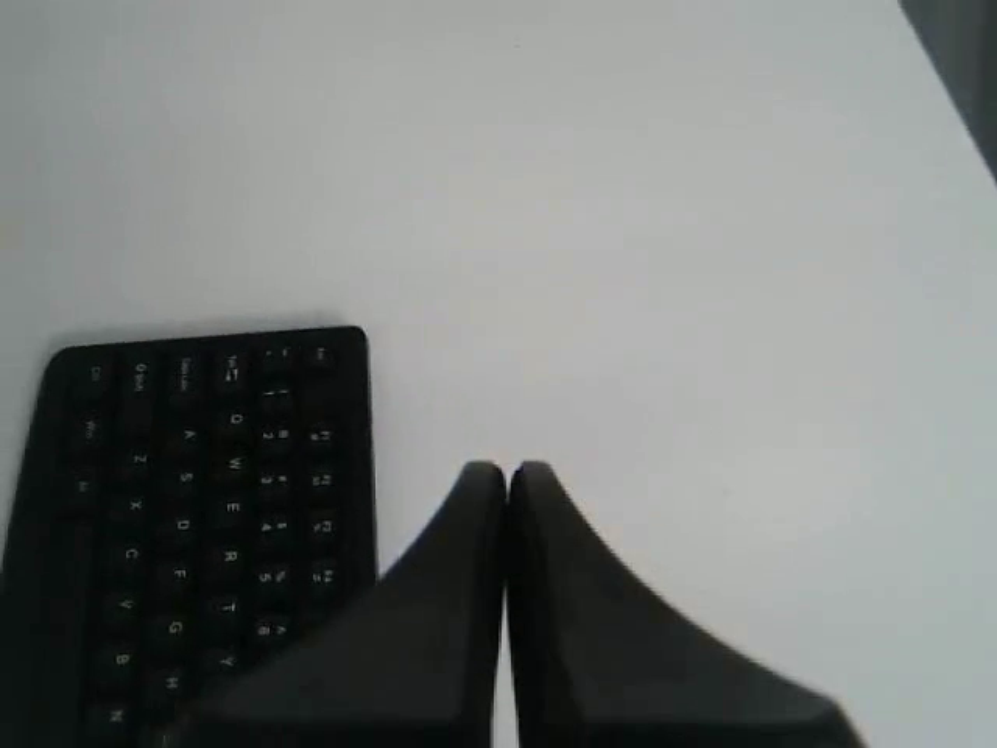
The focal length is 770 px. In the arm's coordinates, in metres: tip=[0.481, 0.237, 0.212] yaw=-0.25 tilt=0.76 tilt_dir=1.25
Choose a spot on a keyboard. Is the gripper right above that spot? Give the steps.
Keyboard: pixel (192, 529)
Spot straight below the gripper: (453, 624)
Offset right in the image ≈ -0.104 m
Offset up in the image ≈ 0.033 m
Image right, in the arm's axes = (cos(yaw), sin(yaw)) = (cos(-0.25), sin(-0.25)) = (0.969, -0.247)
Image up, in the arm's axes = (-sin(yaw), cos(yaw)) = (0.247, 0.969)
Move = offset right · image right + offset up · image up = -0.104 · (0.969, -0.247) + 0.033 · (0.247, 0.969) = (-0.093, 0.058) m
New position = tip + move = (0.481, 0.237) + (-0.093, 0.058) = (0.388, 0.295) m
Distance to move = √((-0.093)² + 0.058²) = 0.110 m
Lined up (within 0.02 m)? 0.110 ≥ 0.02, so no
